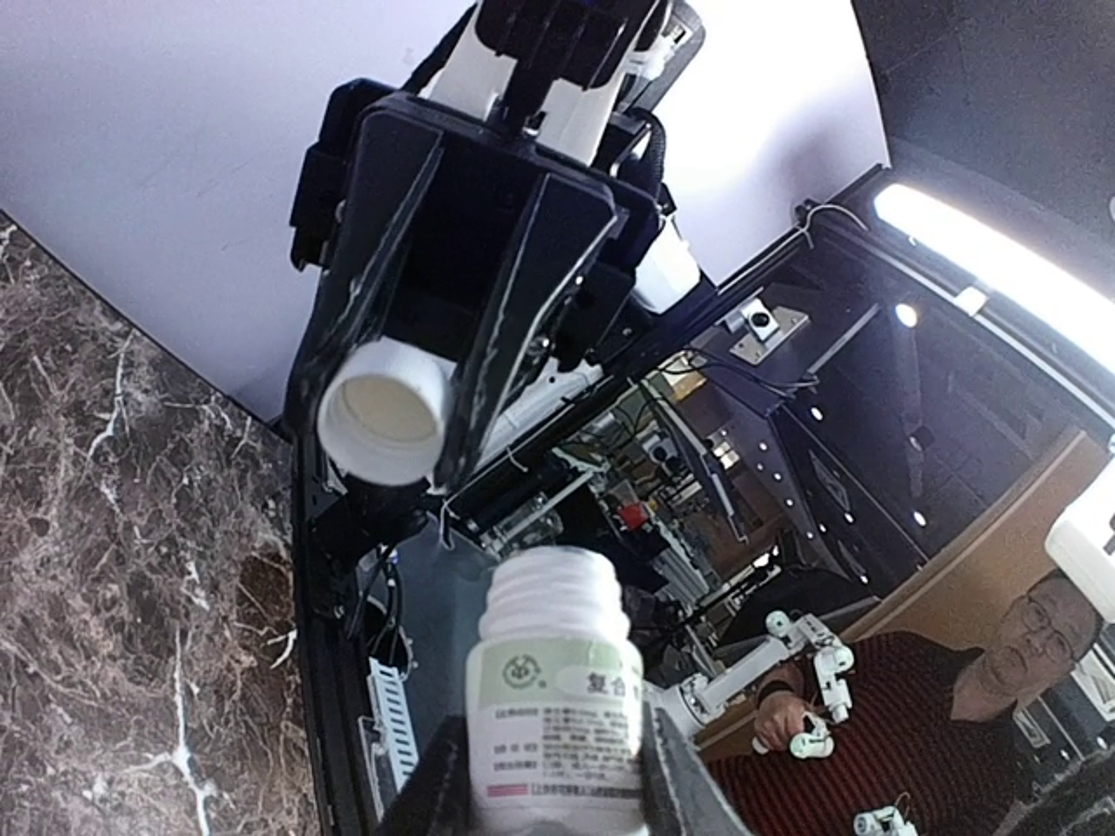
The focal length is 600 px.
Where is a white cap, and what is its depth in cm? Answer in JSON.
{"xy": [385, 404], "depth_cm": 10.2}
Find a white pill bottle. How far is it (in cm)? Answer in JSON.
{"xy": [554, 669], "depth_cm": 8.0}
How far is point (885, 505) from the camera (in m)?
4.676
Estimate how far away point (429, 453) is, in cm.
10.7
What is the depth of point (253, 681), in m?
0.390
